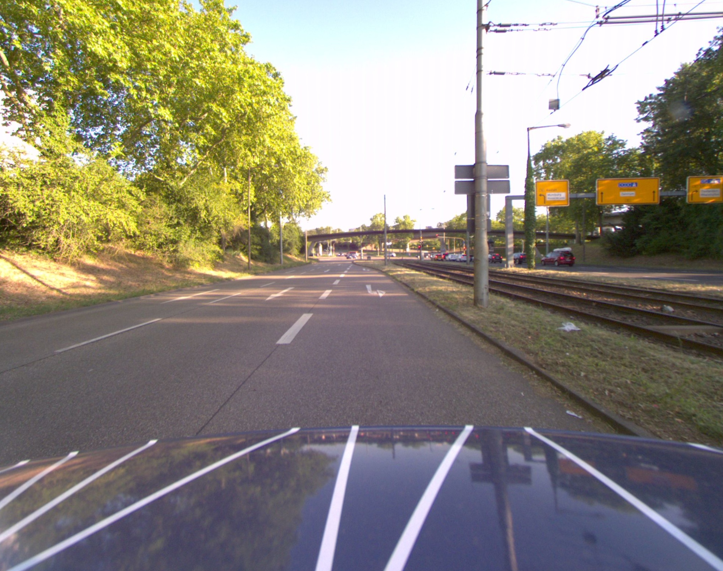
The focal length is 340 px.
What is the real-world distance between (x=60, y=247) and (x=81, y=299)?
537 cm

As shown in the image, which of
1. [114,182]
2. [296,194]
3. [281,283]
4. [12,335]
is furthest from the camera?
[296,194]

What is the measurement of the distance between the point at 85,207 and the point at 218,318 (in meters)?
10.3

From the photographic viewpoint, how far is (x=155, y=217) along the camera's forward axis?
23.4m

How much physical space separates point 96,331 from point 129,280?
10.9 m

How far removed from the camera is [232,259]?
3525cm

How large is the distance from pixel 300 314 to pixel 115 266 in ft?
48.9

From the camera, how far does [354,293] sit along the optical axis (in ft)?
46.0

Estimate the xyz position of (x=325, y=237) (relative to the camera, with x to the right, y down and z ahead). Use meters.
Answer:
(-9.90, -11.39, 77.59)

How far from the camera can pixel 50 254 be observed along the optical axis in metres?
15.2

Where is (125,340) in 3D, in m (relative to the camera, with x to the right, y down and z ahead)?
(-5.16, 1.15, 7.10)

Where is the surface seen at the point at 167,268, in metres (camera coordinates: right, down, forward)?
(-13.56, -1.17, 22.25)

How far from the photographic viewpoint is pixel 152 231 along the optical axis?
22.5m

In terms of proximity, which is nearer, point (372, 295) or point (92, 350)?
point (92, 350)

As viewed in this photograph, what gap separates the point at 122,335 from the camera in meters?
7.56

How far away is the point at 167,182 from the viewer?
2504 cm

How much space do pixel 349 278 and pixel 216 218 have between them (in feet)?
36.7

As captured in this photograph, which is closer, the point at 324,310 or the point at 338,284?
the point at 324,310

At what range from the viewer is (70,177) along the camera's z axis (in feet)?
51.2

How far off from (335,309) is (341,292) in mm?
4257

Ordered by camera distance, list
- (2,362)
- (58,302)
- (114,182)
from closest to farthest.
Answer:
1. (2,362)
2. (58,302)
3. (114,182)

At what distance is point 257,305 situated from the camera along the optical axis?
11613 millimetres

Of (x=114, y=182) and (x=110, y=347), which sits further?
(x=114, y=182)
